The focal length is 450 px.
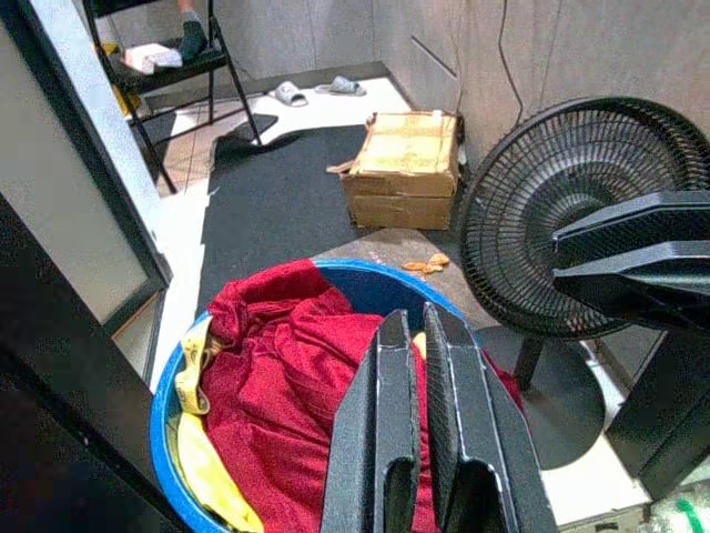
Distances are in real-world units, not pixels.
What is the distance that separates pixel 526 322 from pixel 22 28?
104.5cm

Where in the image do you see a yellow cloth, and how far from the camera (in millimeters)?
(206, 455), 395 millimeters

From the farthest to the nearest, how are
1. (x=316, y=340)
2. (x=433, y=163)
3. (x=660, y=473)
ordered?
(x=433, y=163), (x=660, y=473), (x=316, y=340)

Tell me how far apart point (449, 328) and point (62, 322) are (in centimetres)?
38.1

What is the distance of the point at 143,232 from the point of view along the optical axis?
1188mm

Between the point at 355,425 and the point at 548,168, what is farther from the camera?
the point at 548,168

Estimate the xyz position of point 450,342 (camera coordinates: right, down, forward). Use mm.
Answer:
(18, 15, 90)

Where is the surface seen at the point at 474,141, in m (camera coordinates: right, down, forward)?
(0.360, -0.398, 1.423)

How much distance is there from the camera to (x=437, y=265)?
127.3 centimetres

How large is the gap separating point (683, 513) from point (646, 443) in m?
0.116

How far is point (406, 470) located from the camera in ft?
0.234

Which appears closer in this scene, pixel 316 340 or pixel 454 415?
pixel 454 415

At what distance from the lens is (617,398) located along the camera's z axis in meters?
0.940

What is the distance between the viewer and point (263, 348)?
470 mm

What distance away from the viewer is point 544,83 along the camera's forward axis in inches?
39.04

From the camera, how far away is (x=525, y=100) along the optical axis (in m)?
1.084

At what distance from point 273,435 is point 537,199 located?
42.5 cm

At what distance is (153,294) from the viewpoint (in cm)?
126.7
